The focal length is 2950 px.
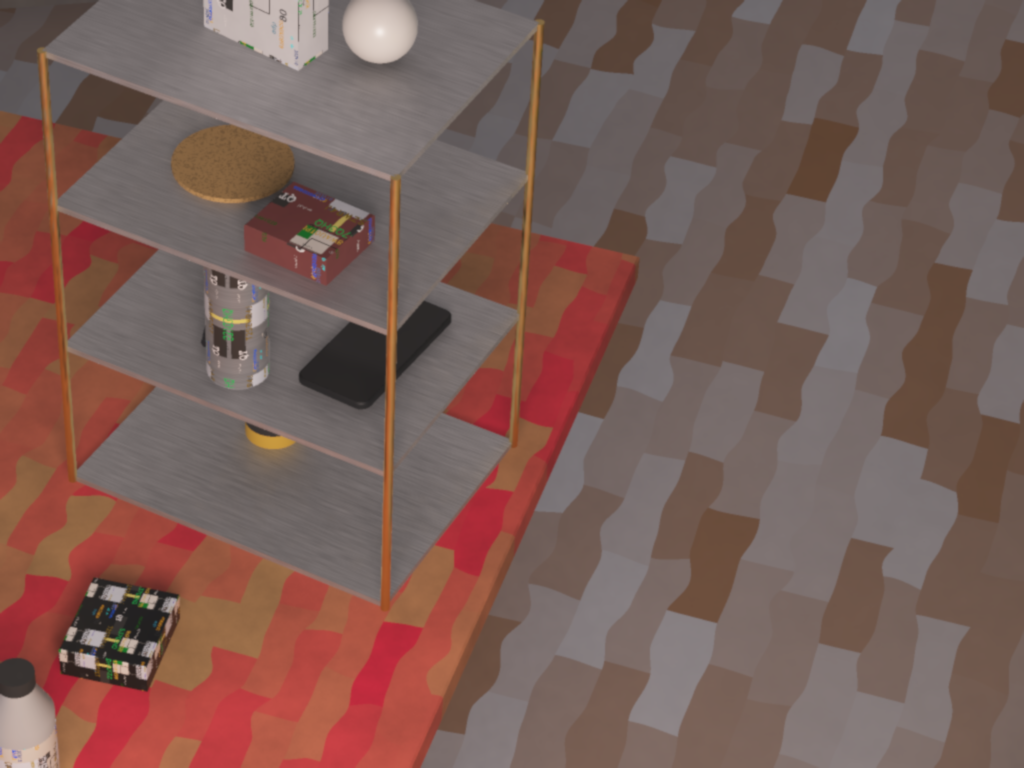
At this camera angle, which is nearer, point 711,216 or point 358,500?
point 358,500

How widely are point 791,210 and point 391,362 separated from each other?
193.5 centimetres

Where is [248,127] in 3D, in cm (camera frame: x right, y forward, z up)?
(-20.0, 224.3, 19.5)

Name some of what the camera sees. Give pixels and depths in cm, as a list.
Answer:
- can [236,331]: 242.0 cm

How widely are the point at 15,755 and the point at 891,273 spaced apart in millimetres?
2077

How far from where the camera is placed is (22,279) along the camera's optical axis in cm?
280.8

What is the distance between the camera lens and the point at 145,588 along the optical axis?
2468 mm

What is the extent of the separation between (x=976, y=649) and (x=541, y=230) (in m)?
0.934

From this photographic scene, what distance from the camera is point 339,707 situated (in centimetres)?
241.8

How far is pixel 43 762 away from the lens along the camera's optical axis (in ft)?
7.473

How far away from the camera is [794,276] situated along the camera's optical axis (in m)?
4.064

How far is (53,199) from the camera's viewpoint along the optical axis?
2394 millimetres

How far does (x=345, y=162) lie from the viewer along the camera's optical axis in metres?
2.217

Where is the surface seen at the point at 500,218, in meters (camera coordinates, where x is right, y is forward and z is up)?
(-0.016, 4.131, 0.231)

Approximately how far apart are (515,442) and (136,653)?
0.430m

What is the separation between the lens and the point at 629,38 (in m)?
4.475

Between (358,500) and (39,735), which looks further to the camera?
(358,500)

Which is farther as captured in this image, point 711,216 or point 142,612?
point 711,216
